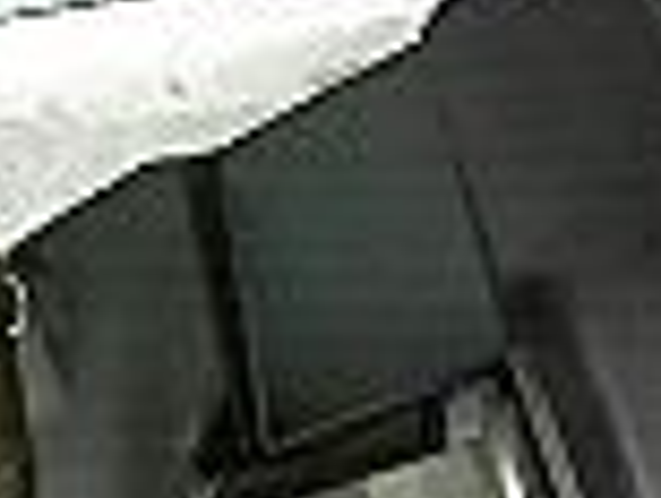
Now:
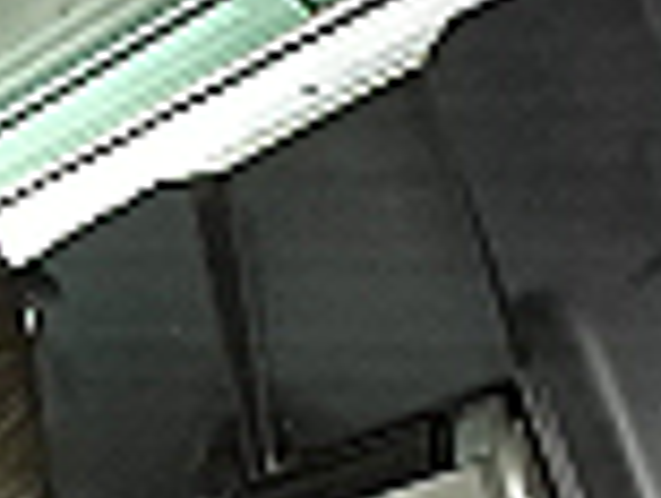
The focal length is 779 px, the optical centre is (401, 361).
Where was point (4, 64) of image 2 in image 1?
out of view
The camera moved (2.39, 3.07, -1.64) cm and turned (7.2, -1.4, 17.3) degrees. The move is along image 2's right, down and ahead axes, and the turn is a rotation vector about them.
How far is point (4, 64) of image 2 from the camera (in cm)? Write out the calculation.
In image 1: out of view, so can't triangulate
Estimated depth: about 79.9 cm
